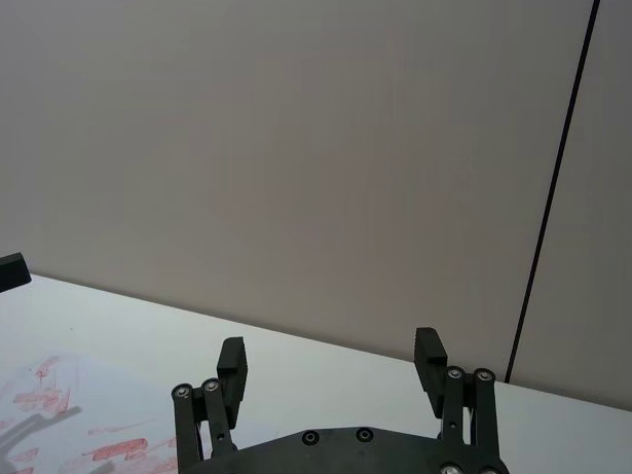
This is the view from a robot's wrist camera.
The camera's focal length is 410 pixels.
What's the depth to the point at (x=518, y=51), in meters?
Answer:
The depth is 0.363 m.
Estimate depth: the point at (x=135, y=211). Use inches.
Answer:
Depth: 21.7 in.
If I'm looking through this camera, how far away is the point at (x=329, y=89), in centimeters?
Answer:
The camera is 42.9 cm from the point at (x=329, y=89).
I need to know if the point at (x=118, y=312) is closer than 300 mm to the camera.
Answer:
no
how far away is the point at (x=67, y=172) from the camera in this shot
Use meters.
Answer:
Looks like 0.568 m.
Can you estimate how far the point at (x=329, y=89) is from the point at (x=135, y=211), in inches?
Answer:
About 12.3 in, straight-line.
